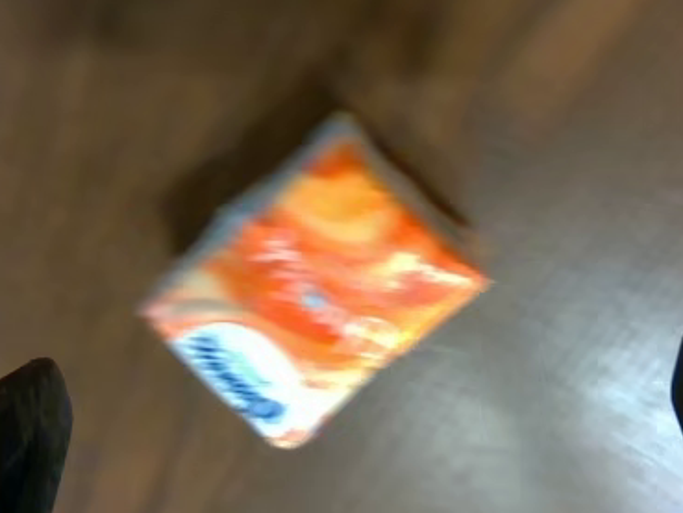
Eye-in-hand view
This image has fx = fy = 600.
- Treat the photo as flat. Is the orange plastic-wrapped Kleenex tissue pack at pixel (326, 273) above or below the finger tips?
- above
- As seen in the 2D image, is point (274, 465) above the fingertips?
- no
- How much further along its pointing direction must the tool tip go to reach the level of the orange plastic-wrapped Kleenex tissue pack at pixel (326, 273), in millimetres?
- about 50 mm
